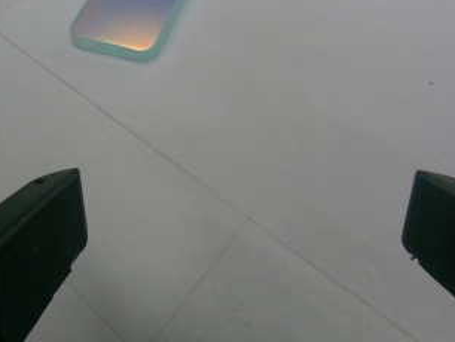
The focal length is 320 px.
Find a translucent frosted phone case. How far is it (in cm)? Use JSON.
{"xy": [125, 20], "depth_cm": 25.9}
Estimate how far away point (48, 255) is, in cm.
7.3
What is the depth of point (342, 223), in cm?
18.4
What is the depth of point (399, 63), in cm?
22.3
